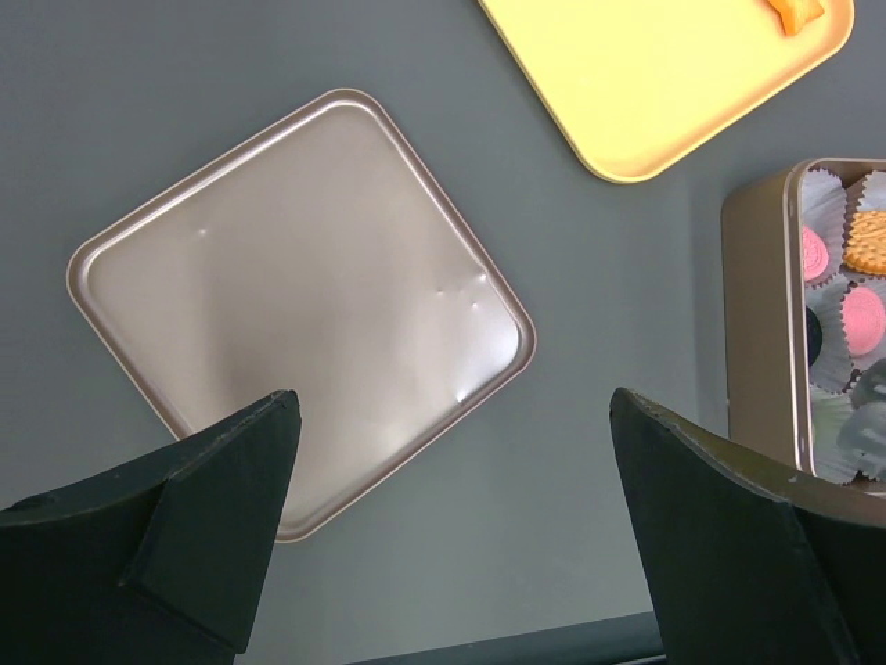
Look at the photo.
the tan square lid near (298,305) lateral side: Left.
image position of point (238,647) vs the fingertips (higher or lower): Lower.
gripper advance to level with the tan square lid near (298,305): 12 centimeters.
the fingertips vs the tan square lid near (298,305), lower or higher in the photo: Lower.
